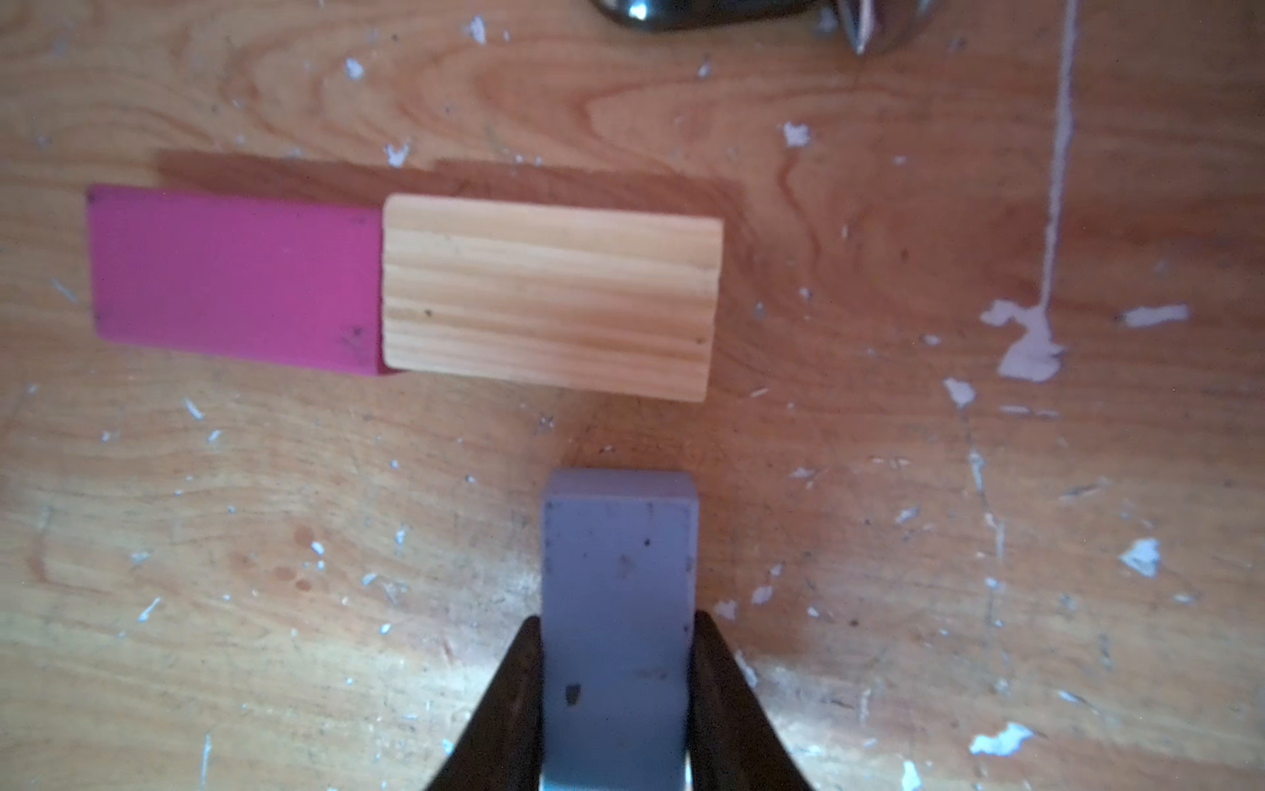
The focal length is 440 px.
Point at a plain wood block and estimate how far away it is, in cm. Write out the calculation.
Pixel: (542, 294)
Opposite edges: (384, 284), (715, 310)
Size in pixels = √((715 - 384)² + (310 - 284)²) = 332 px
Physical size ≈ 6.0 cm
Distance from the camera = focal length · physical size / size in pixels = 440 · 6.0 / 332 = 8.0 cm
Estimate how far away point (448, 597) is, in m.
0.10
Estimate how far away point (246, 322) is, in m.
0.09
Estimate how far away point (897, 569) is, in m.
0.09
